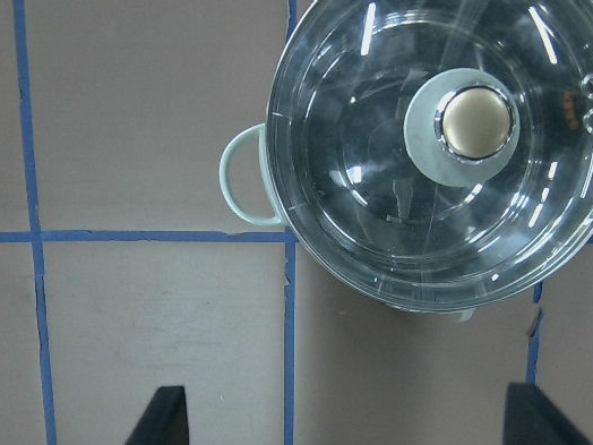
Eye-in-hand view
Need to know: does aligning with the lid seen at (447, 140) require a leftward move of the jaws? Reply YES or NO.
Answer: NO
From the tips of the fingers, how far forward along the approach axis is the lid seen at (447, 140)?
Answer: About 158 millimetres
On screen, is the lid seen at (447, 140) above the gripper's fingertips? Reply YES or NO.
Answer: YES
